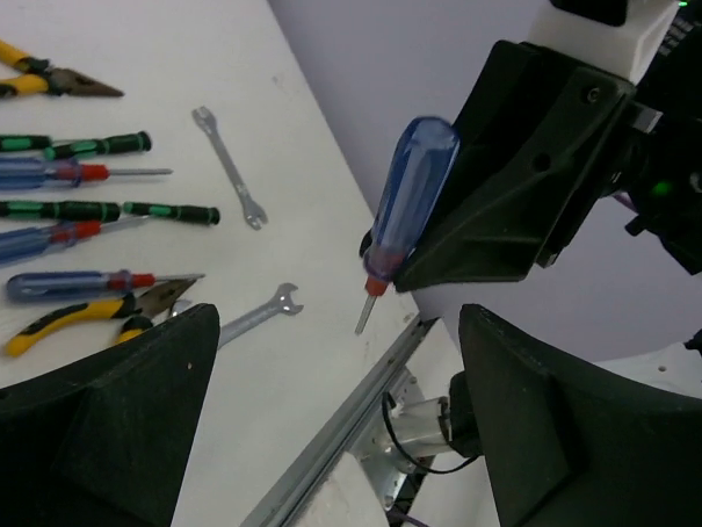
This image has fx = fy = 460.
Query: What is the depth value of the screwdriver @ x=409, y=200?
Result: The range from the camera to the screwdriver @ x=409, y=200 is 15.6 centimetres.
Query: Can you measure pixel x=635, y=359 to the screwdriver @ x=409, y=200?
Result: Pixel x=635, y=359 and the screwdriver @ x=409, y=200 are 42.0 centimetres apart.
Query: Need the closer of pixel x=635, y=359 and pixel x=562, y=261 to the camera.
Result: Of pixel x=635, y=359 and pixel x=562, y=261, the one in front from the camera's view is pixel x=635, y=359.
